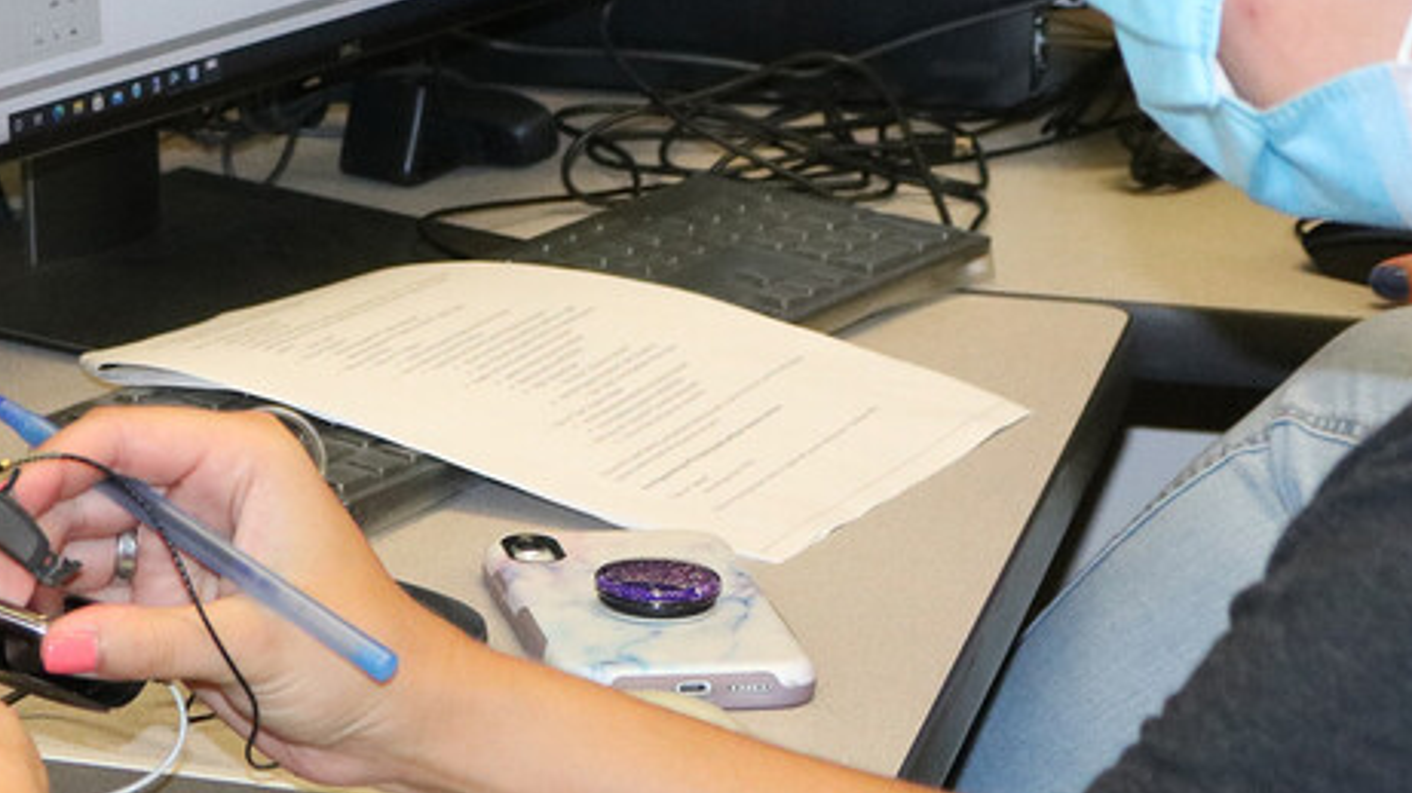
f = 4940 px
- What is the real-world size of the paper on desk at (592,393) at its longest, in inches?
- About 11.3 in.
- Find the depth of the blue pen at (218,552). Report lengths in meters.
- About 1.274 m.
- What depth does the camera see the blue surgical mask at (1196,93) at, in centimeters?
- About 121.7 cm.
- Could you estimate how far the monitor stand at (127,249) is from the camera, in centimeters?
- About 170.6 cm.
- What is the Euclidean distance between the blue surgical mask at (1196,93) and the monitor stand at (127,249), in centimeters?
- About 58.1 cm.
